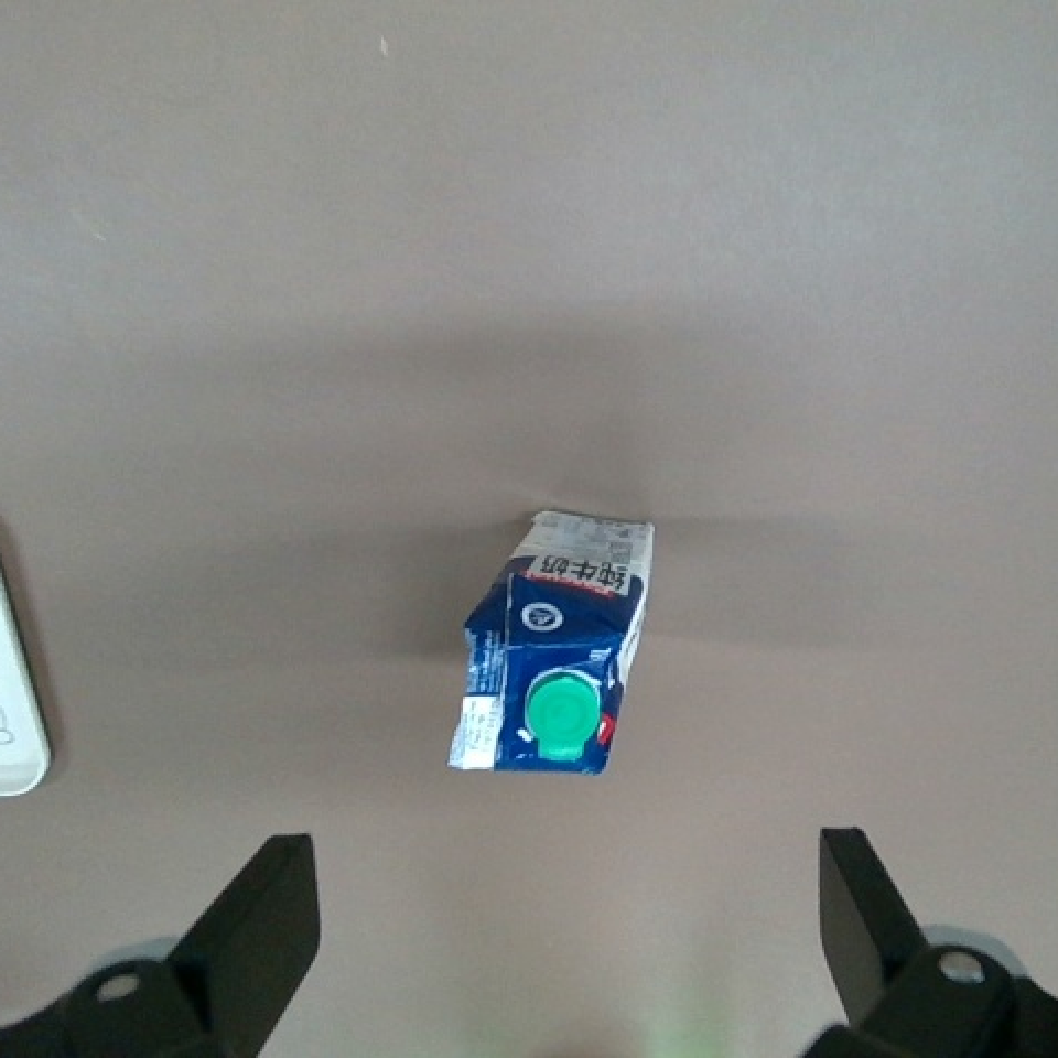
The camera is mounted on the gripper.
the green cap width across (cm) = 3.2
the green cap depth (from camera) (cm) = 36.8
